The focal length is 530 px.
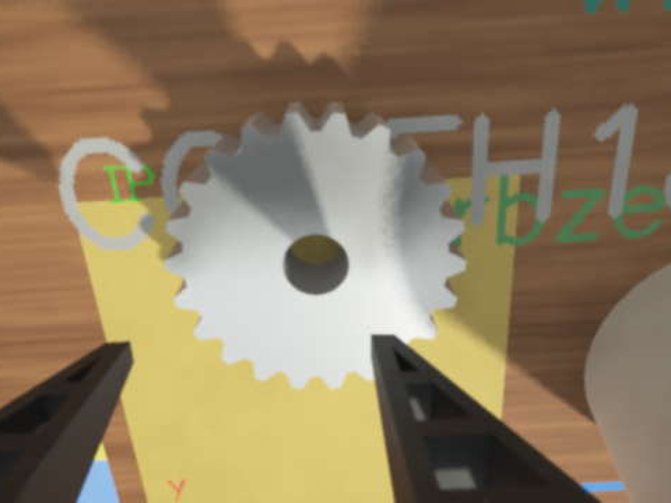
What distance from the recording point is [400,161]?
0.303 feet

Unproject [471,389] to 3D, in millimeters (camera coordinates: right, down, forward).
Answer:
(33, 33, 129)

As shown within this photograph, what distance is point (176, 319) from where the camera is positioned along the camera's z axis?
0.393ft

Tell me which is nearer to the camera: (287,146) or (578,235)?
(287,146)

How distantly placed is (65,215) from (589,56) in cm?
10.8

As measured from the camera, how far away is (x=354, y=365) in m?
0.108

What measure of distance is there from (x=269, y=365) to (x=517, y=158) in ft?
0.214

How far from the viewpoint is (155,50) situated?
0.098 meters

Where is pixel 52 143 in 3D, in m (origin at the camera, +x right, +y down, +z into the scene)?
(-0.056, -0.021, 0.104)

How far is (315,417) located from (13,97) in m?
0.095

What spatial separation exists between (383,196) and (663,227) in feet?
0.212

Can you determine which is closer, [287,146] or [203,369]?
[287,146]

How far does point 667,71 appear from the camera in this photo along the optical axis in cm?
10.3

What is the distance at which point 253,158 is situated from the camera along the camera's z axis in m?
0.091

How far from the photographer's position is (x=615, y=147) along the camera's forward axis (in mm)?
108

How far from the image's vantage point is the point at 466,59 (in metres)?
0.101
